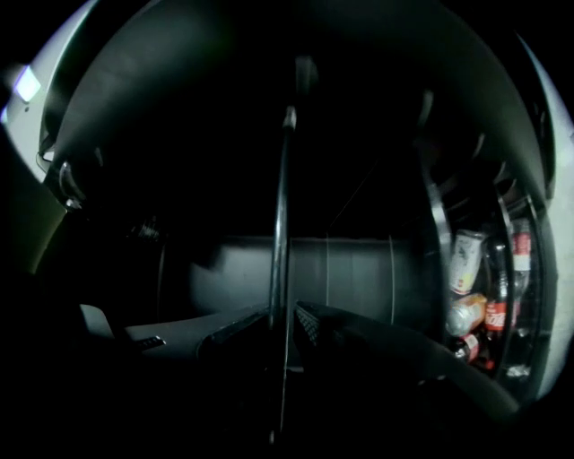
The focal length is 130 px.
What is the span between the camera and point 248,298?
9.33 inches

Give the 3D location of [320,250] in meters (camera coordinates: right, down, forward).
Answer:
(0.065, 0.036, 0.254)

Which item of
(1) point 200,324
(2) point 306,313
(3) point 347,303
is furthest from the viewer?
(3) point 347,303

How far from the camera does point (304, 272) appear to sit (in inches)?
9.58

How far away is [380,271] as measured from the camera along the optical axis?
0.770 ft

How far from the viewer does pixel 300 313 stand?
8.5 centimetres

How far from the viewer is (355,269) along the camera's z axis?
238mm

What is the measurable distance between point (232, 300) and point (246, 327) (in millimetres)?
208

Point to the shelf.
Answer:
(283, 224)

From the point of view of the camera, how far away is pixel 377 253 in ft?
0.804

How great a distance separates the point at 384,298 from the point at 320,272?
0.476ft

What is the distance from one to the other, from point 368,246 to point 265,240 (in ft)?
0.676

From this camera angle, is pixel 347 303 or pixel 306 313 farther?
pixel 347 303

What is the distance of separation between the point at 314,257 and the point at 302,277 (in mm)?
43

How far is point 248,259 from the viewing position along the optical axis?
10.19 inches

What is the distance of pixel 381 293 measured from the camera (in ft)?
0.729

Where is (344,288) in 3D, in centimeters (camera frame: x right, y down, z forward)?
(10.8, 10.5, 23.1)
